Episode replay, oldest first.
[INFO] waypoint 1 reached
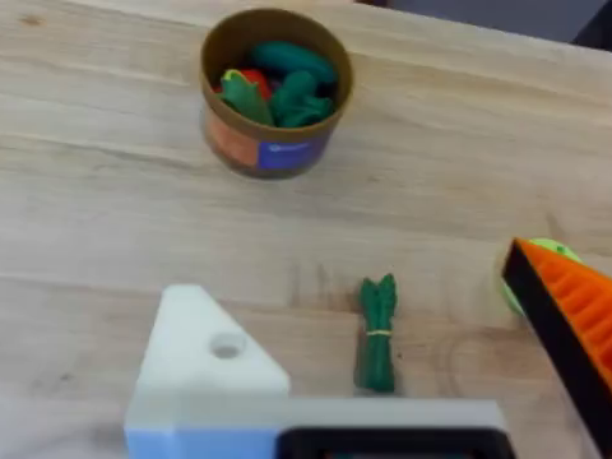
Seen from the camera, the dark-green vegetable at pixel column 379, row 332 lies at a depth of 40.5 cm.
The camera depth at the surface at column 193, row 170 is 46.0 cm.
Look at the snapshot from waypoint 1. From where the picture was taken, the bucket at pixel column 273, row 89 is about 45.0 cm away.
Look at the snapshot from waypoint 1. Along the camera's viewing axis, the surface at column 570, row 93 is 61.2 cm out.
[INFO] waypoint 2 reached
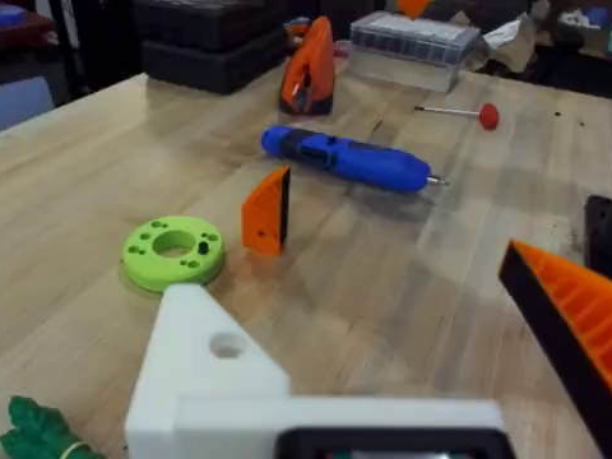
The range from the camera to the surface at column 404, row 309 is 39.3 cm.
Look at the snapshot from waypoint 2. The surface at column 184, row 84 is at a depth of 75.1 cm.
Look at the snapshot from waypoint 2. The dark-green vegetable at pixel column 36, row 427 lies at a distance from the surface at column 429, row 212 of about 40.6 cm.
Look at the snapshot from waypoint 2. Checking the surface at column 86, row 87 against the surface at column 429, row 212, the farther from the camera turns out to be the surface at column 86, row 87.
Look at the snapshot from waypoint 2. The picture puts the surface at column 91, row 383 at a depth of 31.5 cm.
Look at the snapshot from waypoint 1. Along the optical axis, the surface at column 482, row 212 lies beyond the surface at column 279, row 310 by 9.0 cm.
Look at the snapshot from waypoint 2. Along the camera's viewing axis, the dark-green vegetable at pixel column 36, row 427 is 25.9 cm out.
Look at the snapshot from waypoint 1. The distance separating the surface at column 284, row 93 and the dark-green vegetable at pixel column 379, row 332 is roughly 22.8 cm.
